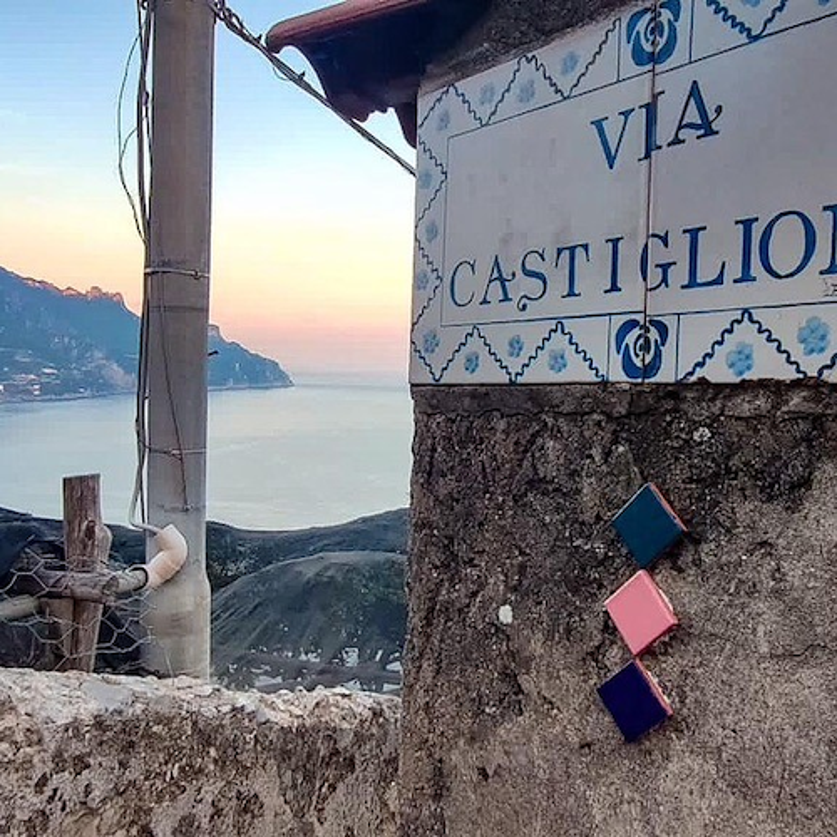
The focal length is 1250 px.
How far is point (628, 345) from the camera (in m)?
1.365
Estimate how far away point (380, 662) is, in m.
3.100
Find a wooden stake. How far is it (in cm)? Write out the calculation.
Position in the image: (84, 561)
Opposite edges: (82, 670), (84, 476)
Size in pixels = √((84 − 82)² + (670 − 476)²) = 194 px
Physical size ≈ 42.7 cm
Distance from the camera = focal length × physical size / size in pixels = 1250 × 42.7 / 194 = 275.1 cm
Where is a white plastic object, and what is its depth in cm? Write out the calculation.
Position in the image: (166, 556)
Opposite edges: (153, 588), (176, 528)
Size in pixels = √((176 − 153)² + (588 − 528)²) = 64 px
Physical size ≈ 14.5 cm
Distance from the camera = focal length × physical size / size in pixels = 1250 × 14.5 / 64 = 283.2 cm
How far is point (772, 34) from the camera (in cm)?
128.6
